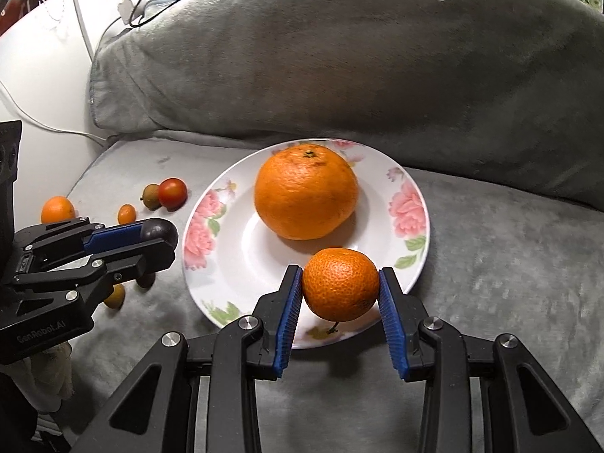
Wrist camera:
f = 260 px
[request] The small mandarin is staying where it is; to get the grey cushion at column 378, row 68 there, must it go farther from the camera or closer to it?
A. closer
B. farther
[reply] A
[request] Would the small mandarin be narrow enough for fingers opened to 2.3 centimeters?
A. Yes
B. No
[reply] B
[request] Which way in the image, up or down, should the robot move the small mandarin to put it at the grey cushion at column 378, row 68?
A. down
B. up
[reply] B
